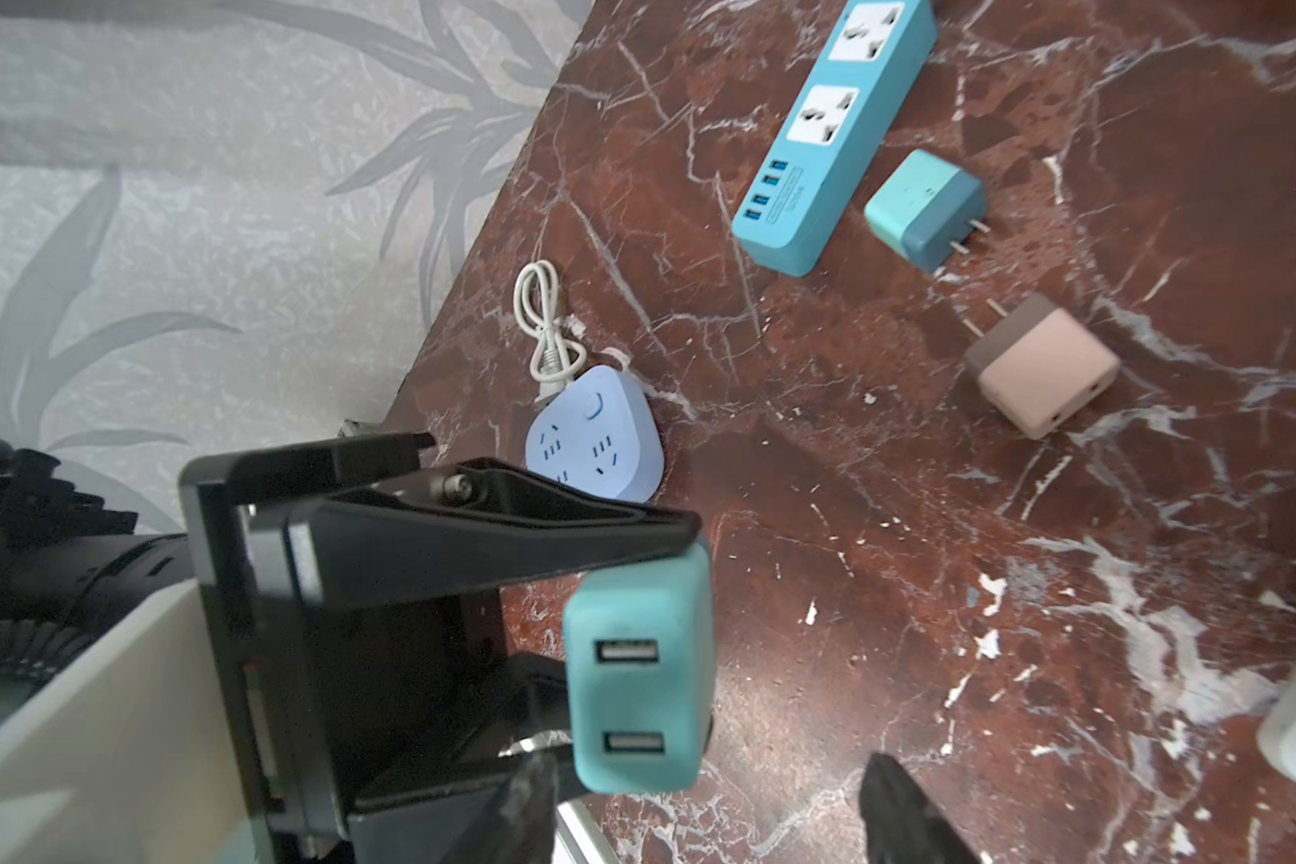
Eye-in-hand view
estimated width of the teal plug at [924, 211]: 5 centimetres
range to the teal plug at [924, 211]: 27 centimetres
